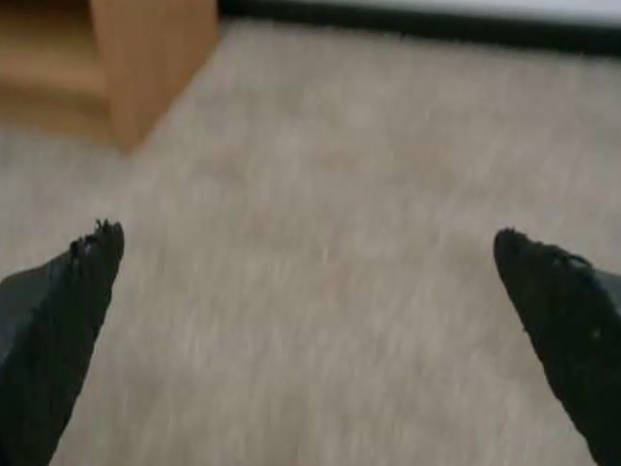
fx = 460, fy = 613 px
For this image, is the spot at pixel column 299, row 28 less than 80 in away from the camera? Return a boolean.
True
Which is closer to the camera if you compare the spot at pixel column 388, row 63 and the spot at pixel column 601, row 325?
The spot at pixel column 601, row 325
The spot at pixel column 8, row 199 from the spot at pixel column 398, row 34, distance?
Roughly 24.9 in
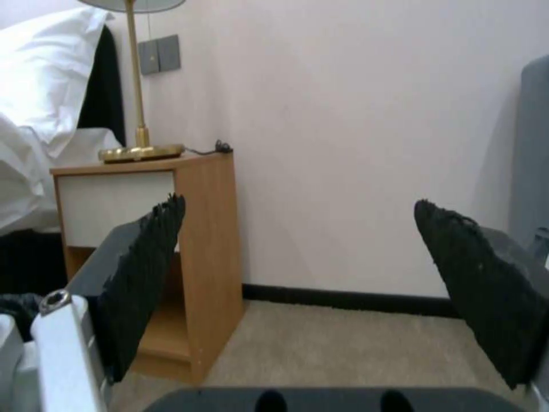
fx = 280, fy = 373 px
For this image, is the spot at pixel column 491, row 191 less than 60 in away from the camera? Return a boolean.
True
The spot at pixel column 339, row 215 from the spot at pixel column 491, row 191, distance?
Roughly 17.4 in
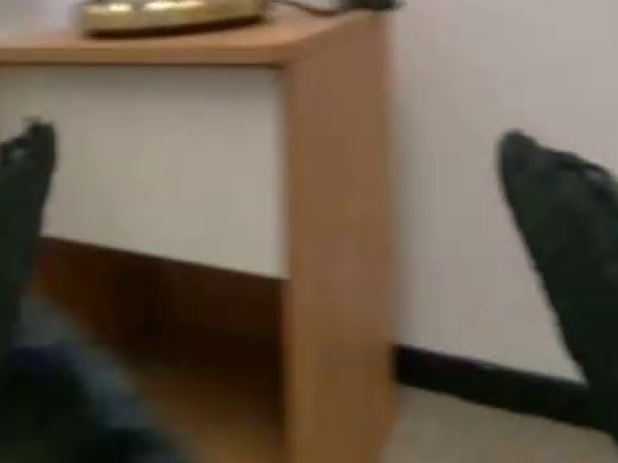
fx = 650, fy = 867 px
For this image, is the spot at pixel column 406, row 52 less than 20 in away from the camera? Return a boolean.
False
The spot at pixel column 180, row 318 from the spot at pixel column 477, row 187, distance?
Roughly 18.8 in
